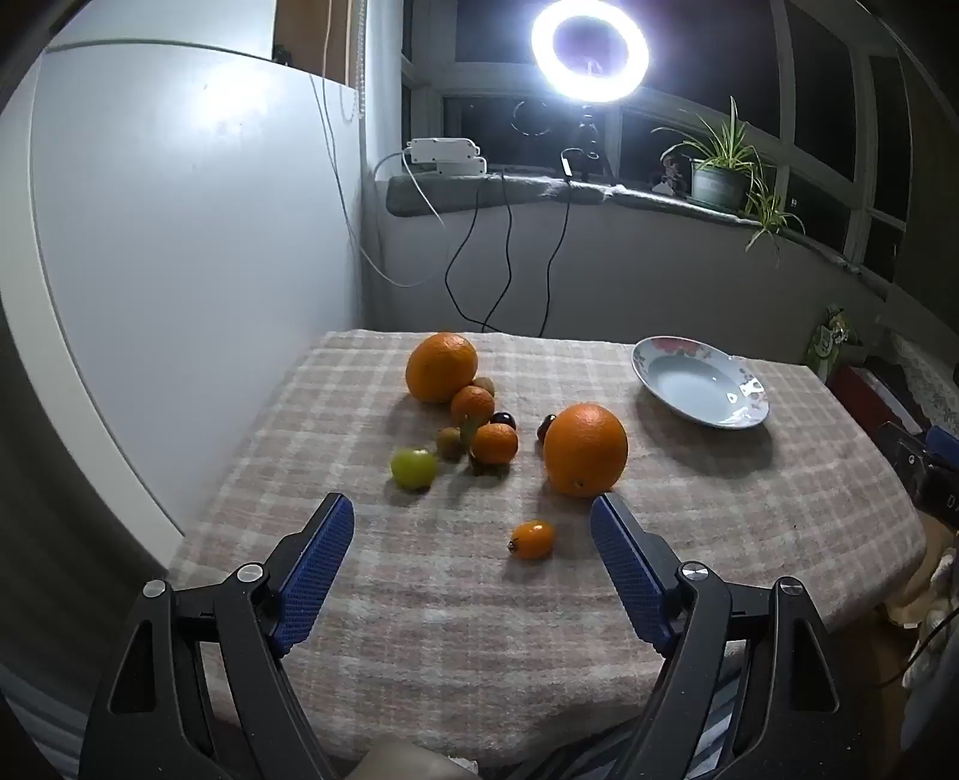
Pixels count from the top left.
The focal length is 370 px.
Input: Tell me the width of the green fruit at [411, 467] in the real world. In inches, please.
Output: 1.4 inches
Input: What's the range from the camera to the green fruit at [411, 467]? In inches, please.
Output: 10.6 inches
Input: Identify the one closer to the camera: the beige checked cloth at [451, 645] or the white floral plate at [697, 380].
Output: The beige checked cloth
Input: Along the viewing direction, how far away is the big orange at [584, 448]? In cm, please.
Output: 24.3 centimetres
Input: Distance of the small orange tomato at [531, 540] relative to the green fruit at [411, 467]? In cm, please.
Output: 10.4 centimetres
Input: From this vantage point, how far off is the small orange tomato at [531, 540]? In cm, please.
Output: 22.0 centimetres
